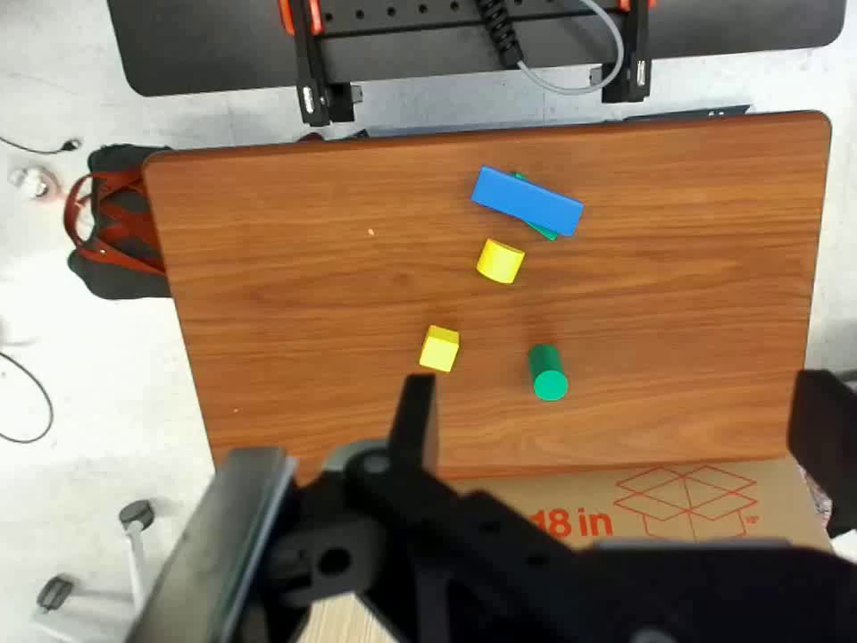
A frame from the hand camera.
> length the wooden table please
583 mm.
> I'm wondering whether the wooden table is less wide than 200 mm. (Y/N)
N.
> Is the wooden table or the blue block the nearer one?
The blue block.
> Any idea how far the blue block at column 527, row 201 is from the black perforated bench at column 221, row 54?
292 mm.
